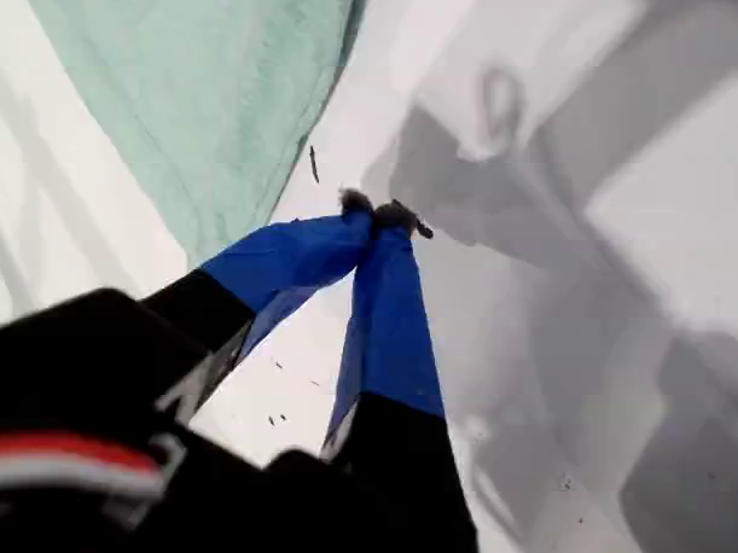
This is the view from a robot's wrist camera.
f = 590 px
Q: depth of point (375, 46)
A: About 16.4 cm.
Q: Check if point (600, 68) is closer to camera than point (230, 164).
A: Yes.
Q: How much distance lies between point (457, 227) and point (42, 115), point to point?
A: About 25.5 cm.
Q: Camera distance of point (649, 140)?
A: About 12.9 cm.
